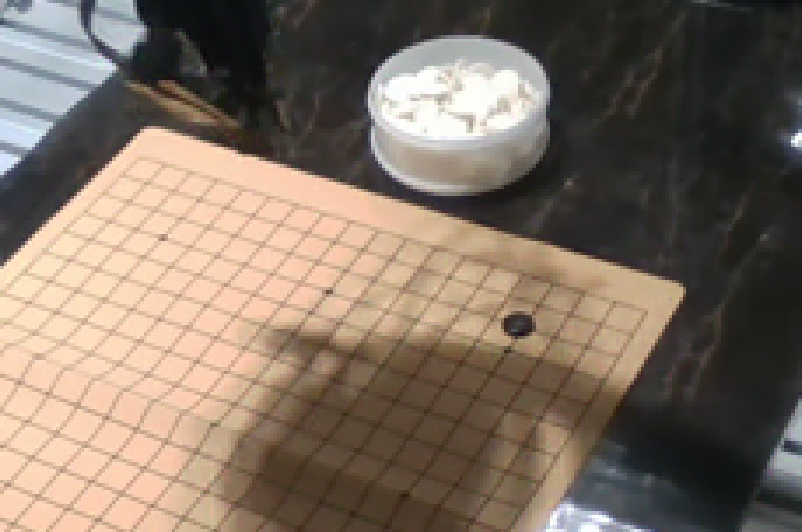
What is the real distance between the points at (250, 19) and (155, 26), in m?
0.07
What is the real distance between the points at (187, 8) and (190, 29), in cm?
1.0
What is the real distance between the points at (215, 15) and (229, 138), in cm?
7.6
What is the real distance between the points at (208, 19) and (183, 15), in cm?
1.6
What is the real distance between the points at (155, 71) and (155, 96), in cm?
2.4
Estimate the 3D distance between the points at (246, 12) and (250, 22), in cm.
0.6
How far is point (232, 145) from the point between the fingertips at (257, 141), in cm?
2.3
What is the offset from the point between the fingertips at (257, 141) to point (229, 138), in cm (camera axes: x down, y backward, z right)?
0.3, 2.5, -1.1
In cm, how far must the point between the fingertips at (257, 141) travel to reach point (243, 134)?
2.9
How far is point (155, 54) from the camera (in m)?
0.74
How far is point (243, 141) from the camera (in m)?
0.82
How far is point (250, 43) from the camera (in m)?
0.81
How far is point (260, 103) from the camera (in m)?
0.83
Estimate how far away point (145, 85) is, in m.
0.75
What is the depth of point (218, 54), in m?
0.78
